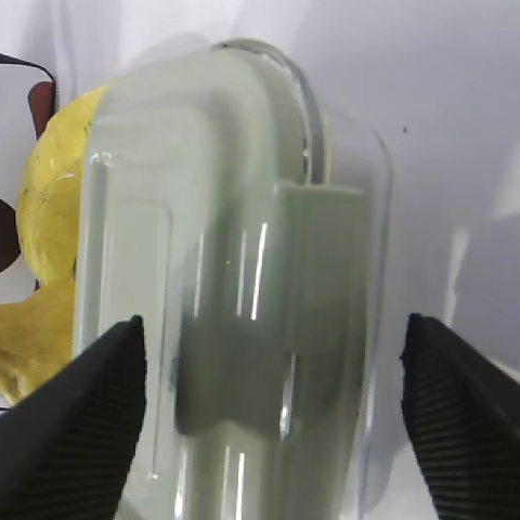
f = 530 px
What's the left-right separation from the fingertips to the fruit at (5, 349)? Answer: For the fruit at (5, 349): 11.1 cm to the left.
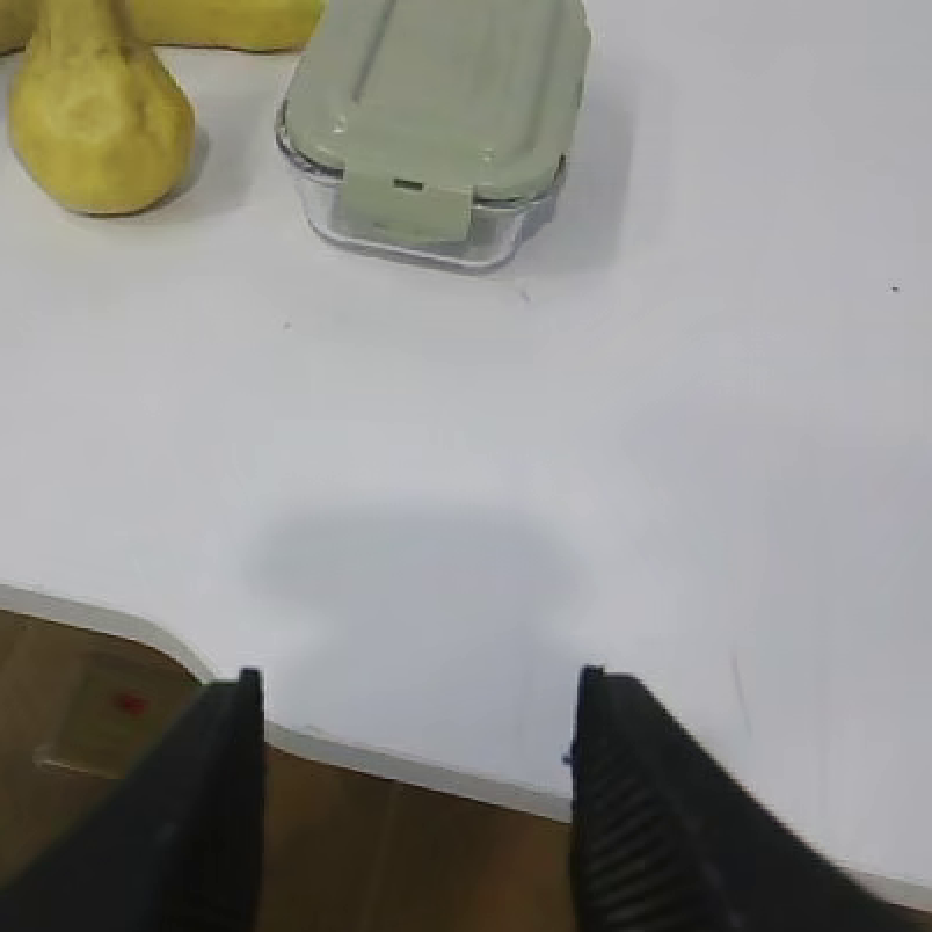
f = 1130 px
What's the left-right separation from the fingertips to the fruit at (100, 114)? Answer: For the fruit at (100, 114): 10.5 cm to the left.
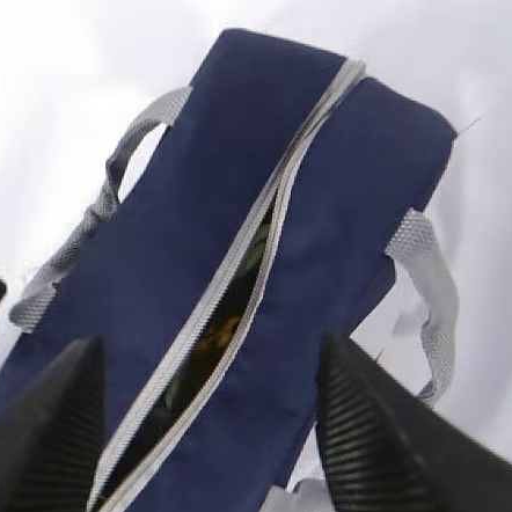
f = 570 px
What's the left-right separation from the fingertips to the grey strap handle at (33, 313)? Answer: For the grey strap handle at (33, 313): 7.2 cm to the left.
